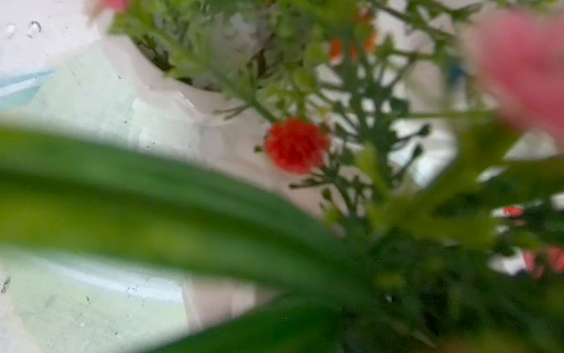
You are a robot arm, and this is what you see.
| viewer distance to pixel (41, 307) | 18.1 cm |
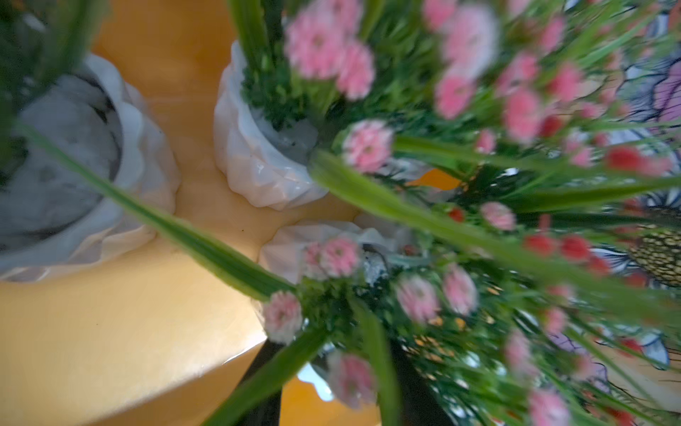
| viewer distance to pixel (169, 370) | 15.6 cm |
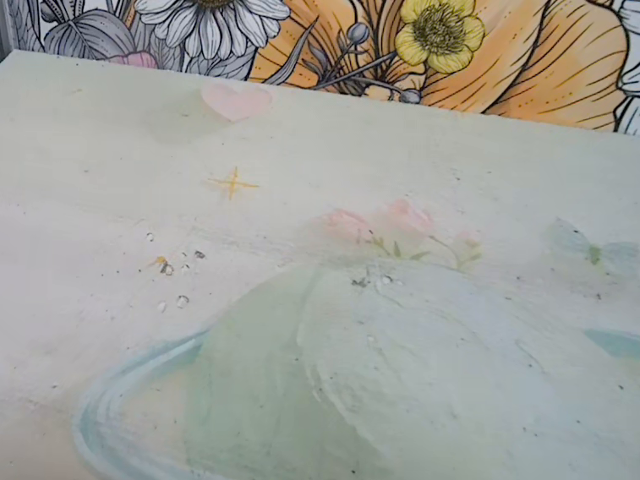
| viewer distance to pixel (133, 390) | 22.2 cm |
